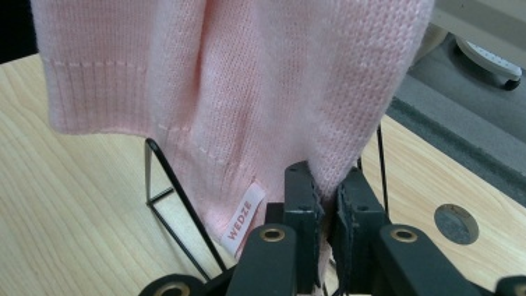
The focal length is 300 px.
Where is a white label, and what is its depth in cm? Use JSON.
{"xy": [242, 215], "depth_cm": 16.9}
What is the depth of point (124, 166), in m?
0.327
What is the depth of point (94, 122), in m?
0.168
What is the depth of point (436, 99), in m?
1.407
